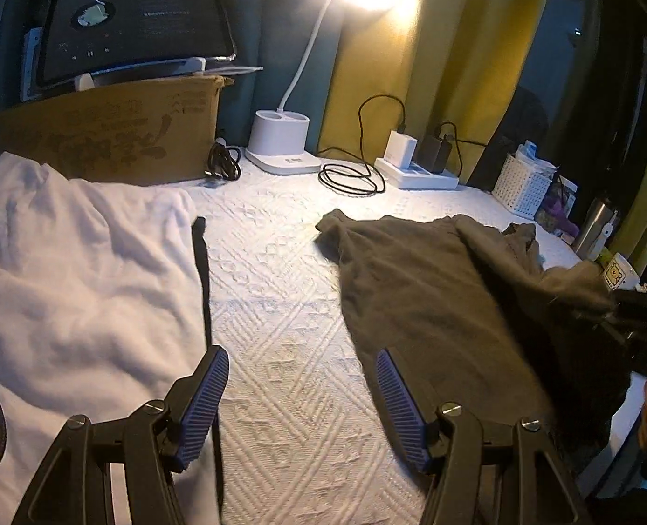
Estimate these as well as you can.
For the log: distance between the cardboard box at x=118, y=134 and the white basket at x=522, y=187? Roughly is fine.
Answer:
About 28 in.
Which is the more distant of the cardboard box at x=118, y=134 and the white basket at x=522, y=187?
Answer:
The white basket.
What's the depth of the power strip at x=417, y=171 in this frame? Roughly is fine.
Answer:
About 19 in.
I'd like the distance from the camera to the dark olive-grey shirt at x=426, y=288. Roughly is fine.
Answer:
About 10 in.
